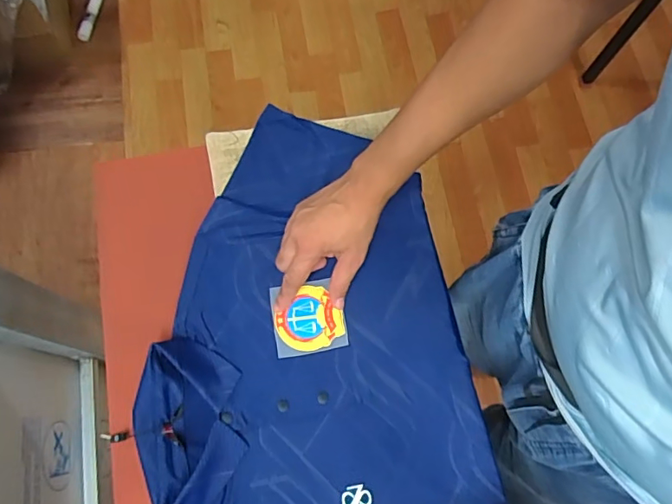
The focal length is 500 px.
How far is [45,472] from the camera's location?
0.943 metres

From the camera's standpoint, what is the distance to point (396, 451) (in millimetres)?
546

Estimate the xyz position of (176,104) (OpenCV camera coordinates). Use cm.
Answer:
(-50.3, -46.5, 158.3)

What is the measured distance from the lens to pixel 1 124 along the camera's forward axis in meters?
1.579

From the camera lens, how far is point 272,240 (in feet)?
1.984

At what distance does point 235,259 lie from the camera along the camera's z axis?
1.960 ft

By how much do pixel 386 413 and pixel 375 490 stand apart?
0.079 meters

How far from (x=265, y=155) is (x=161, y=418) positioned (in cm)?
33.5

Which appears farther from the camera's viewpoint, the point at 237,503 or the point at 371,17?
the point at 371,17

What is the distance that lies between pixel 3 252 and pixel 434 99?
1.432m

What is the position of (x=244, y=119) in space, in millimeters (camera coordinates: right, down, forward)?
(-296, -431, 1630)

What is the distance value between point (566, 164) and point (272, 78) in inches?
38.07

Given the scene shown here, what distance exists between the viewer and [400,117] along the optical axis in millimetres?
485

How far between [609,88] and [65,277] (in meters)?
1.743

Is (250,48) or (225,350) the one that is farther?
(250,48)

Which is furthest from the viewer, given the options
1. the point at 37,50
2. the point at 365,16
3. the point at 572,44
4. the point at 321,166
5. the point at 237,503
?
the point at 365,16

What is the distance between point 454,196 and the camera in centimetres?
149.9

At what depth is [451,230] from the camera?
146.8cm

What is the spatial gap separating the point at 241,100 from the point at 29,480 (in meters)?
1.172

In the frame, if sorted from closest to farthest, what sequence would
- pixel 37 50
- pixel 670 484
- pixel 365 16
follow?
pixel 670 484 < pixel 37 50 < pixel 365 16

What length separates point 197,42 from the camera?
1661 mm

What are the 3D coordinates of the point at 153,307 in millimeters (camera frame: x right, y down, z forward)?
(-219, 67, 603)

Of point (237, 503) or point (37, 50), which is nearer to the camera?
point (237, 503)
